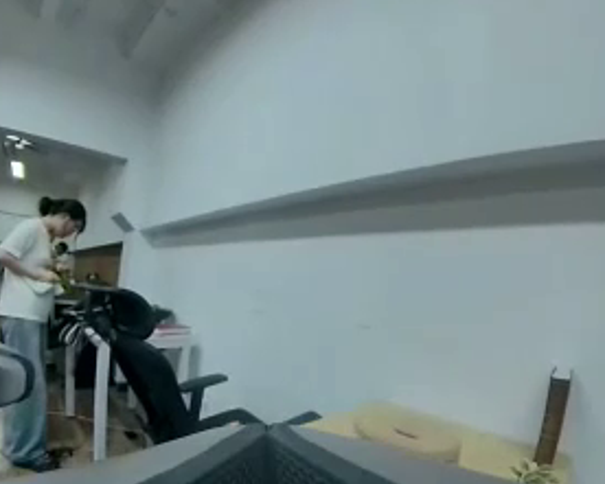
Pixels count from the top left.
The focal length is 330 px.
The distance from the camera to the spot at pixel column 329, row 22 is one hundred thirty-six centimetres.
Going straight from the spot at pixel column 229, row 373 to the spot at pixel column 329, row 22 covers one hundred eighty-one centimetres.
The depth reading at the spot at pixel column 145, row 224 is two hundred fifty-six centimetres.
